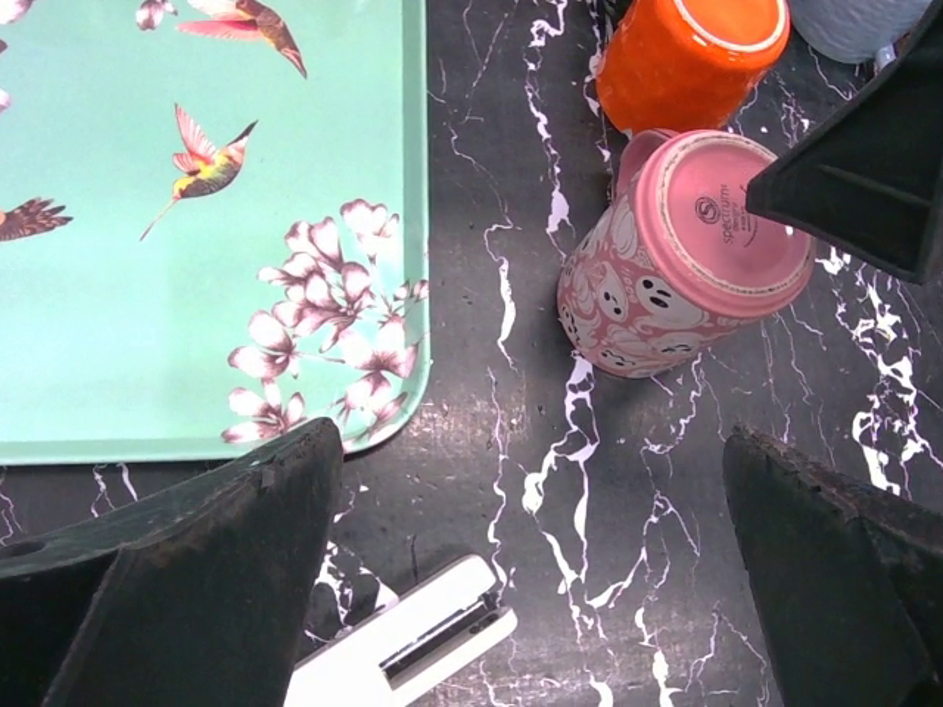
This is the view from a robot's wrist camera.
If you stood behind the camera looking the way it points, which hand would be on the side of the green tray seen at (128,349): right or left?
left

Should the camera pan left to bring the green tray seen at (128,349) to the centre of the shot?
yes

